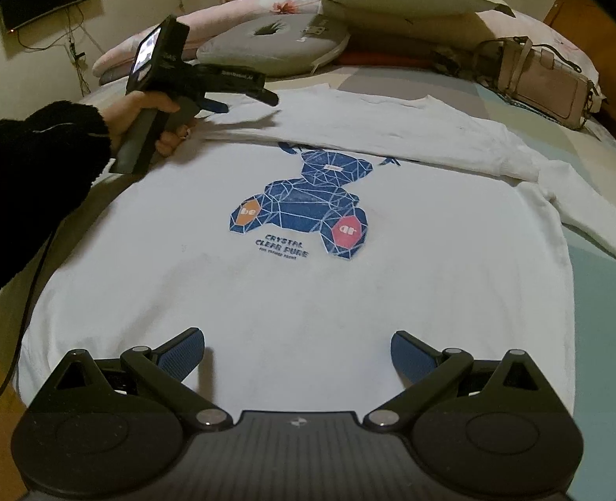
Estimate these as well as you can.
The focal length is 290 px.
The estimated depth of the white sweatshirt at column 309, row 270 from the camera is 18 cm.
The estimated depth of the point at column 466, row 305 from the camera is 15 cm.
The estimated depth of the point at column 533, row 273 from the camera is 16 cm.
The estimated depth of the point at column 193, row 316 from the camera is 16 cm.
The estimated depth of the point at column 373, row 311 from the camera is 16 cm.
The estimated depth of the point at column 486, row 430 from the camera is 4 cm.
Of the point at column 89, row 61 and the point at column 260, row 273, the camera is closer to the point at column 260, row 273.
